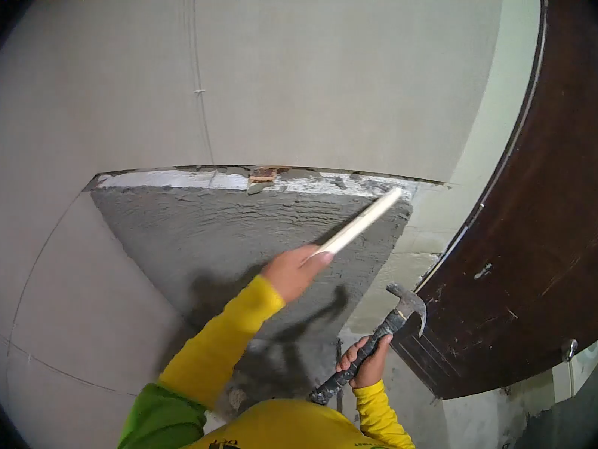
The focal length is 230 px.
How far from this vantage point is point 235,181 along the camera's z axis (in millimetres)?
487

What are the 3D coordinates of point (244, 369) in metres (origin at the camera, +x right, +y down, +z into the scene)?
(-0.367, 0.952, 1.286)

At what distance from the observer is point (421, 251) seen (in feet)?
2.28

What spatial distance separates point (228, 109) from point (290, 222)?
27.7cm

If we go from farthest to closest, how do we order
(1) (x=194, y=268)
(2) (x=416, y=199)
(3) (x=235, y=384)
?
(3) (x=235, y=384) > (1) (x=194, y=268) > (2) (x=416, y=199)

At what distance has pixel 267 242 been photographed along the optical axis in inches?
22.89

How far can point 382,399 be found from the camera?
0.33 m

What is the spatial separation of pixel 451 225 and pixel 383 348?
1.455 feet

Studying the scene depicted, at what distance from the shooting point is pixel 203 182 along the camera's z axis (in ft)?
1.60

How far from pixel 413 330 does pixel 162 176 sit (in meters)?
1.31

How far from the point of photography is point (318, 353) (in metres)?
1.34

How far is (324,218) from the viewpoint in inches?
19.75

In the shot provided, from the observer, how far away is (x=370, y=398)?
33.7cm

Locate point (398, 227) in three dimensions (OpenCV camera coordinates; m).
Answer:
(0.236, 0.007, 0.517)

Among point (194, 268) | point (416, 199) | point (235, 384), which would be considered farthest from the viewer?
point (235, 384)

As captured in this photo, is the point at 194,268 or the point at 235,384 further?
the point at 235,384

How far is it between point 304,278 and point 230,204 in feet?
0.84

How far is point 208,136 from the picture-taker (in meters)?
0.42

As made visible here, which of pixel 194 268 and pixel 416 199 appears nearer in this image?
pixel 416 199

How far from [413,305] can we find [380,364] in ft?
0.43

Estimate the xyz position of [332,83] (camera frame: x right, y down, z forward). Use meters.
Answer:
(0.056, -0.244, 0.346)

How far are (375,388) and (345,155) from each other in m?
0.47
